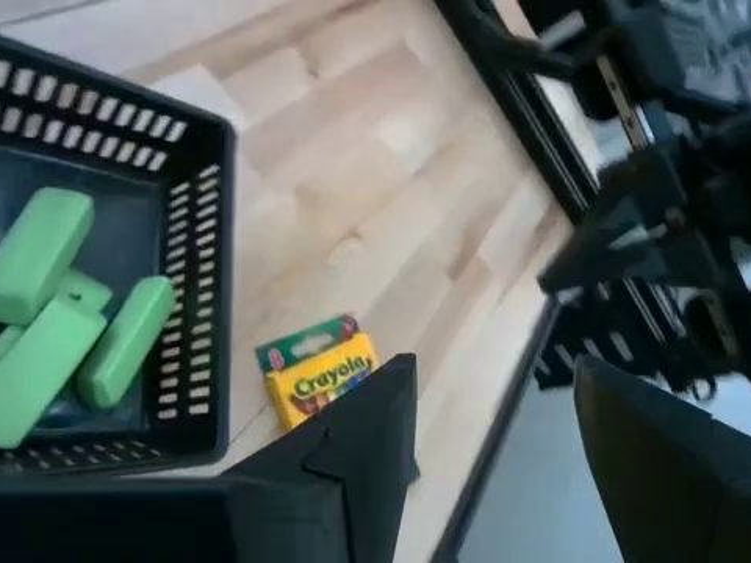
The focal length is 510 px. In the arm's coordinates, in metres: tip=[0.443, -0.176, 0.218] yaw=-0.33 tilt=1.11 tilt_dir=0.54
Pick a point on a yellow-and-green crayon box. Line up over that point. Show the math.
Yellow-and-green crayon box: at (323, 377)
Spot straight below the gripper: (147, 435)
Gap right in the image ≈ 0.089 m
Gap up in the image ≈ 0.041 m
Image right, in the arm's axes = (cos(yaw), sin(yaw)) = (cos(-0.33), sin(-0.33)) = (0.946, -0.324)
Image up, in the arm's axes = (-sin(yaw), cos(yaw)) = (0.324, 0.946)
Move = gap right * image right + gap up * image up = 0.089 * (0.946, -0.324) + 0.041 * (0.324, 0.946) = (0.097, 0.010) m
Target = tip + move = (0.443, -0.176) + (0.097, 0.010) = (0.540, -0.166) m
Length of the move = sqrt(0.097^2 + 0.010^2) = 0.098 m
Lined up already (within 0.02 m)? 0.098 >= 0.02, so no
